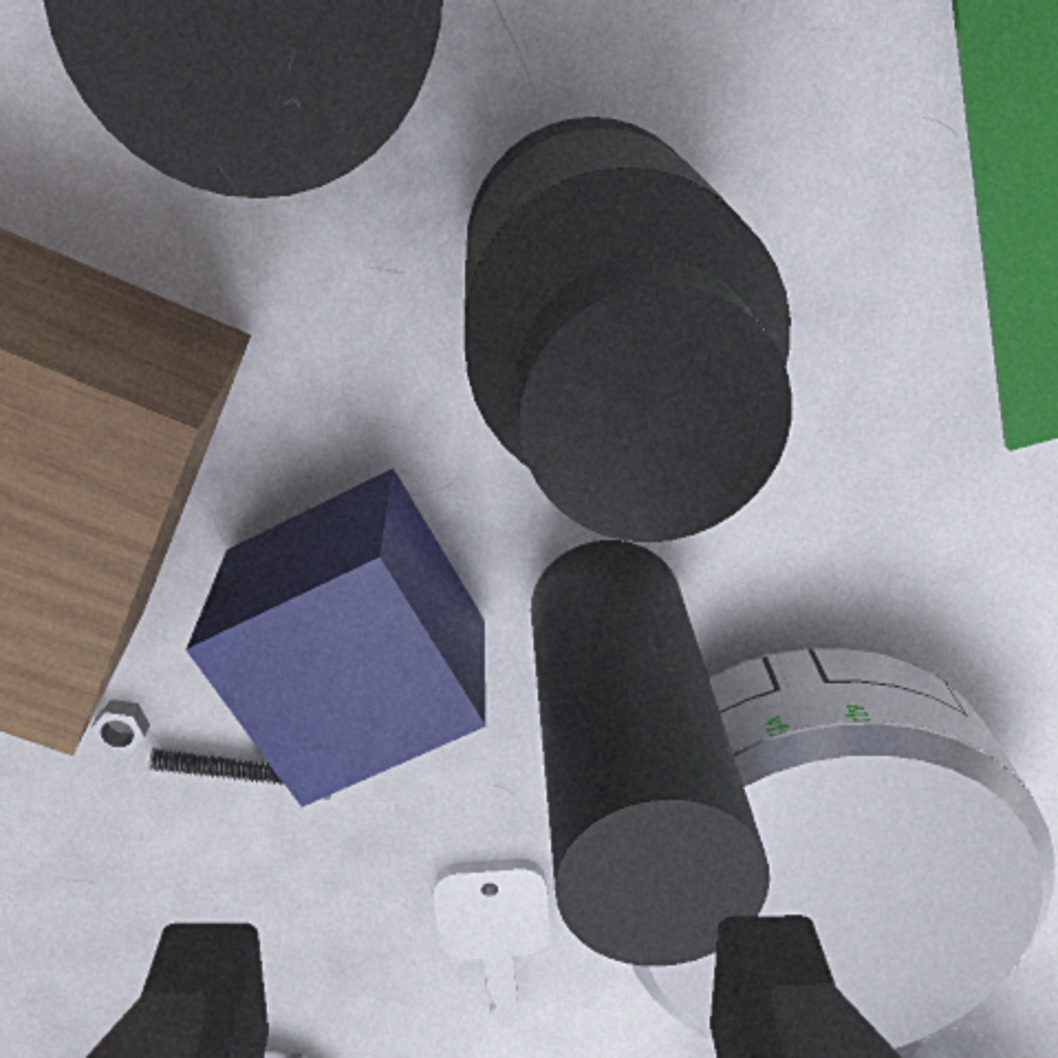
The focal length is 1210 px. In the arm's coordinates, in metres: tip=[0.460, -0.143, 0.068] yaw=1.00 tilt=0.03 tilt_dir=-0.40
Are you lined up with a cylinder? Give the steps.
Cylinder: at (638, 763)
Where the gripper would land: (481, 491)
Gap right in the picture ≈ 0.021 m
Gap up in the picture ≈ -0.011 m
Picture right, in the arm's axes = (cos(yaw), sin(yaw)) = (cos(1.00), sin(1.00)) = (0.540, 0.841)
Picture up, in the arm's axes = (-sin(yaw), cos(yaw)) = (-0.841, 0.540)
Move = gap right × picture right + gap up × picture up = 0.021 × (0.540, 0.841) + (-0.011) × (-0.841, 0.540) = (0.021, 0.012) m
Target = tip + move = (0.460, -0.143) + (0.021, 0.012) = (0.481, -0.131) m
Distance to move = √(0.021² + 0.012²) = 0.024 m
Lined up (within 0.02 m)? 0.024 ≥ 0.02, so no
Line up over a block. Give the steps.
Block: at (344, 640)
Where the gripper would land: (481, 491)
Gap right in the picture ≈ -0.023 m
Gap up in the picture ≈ -0.010 m
Picture right, in the arm's axes = (cos(yaw), sin(yaw)) = (cos(1.00), sin(1.00)) = (0.540, 0.841)
Picture up, in the arm's axes = (-sin(yaw), cos(yaw)) = (-0.841, 0.540)
Move = gap right × picture right + gap up × picture up = -0.023 × (0.540, 0.841) + (-0.010) × (-0.841, 0.540) = (-0.004, -0.025) m
Target = tip + move = (0.460, -0.143) + (-0.004, -0.025) = (0.456, -0.168) m
Distance to move = √((-0.004)² + (-0.025)²) = 0.025 m
Already lined up (within 0.02 m)? 0.025 ≥ 0.02, so no
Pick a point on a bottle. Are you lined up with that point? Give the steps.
Bottle: at (624, 331)
Where the gripper would land: (481, 491)
Gap right in the picture ≈ 0.015 m
Gap up in the picture ≈ 0.057 m
Picture right, in the arm's axes = (cos(yaw), sin(yaw)) = (cos(1.00), sin(1.00)) = (0.540, 0.841)
Picture up, in the arm's axes = (-sin(yaw), cos(yaw)) = (-0.841, 0.540)
Move = gap right × picture right + gap up × picture up = 0.015 × (0.540, 0.841) + 0.057 × (-0.841, 0.540) = (-0.040, 0.043) m
Target = tip + move = (0.460, -0.143) + (-0.040, 0.043) = (0.420, -0.100) m
Distance to move = √((-0.040)² + 0.043²) = 0.059 m
Lined up (within 0.02 m)? 0.059 ≥ 0.02, so no
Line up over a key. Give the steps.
Key: at (494, 922)
Where the gripper would land: (481, 491)
Gap right in the picture ≈ 0.002 m
Gap up in the picture ≈ -0.105 m
Picture right, in the arm's axes = (cos(yaw), sin(yaw)) = (cos(1.00), sin(1.00)) = (0.540, 0.841)
Picture up, in the arm's axes = (-sin(yaw), cos(yaw)) = (-0.841, 0.540)
Move = gap right × picture right + gap up × picture up = 0.002 × (0.540, 0.841) + (-0.105) × (-0.841, 0.540) = (0.089, -0.055) m
Target = tip + move = (0.460, -0.143) + (0.089, -0.055) = (0.549, -0.198) m
Distance to move = √(0.089² + (-0.055)²) = 0.105 m
Already lined up (within 0.02 m)? 0.105 ≥ 0.02, so no
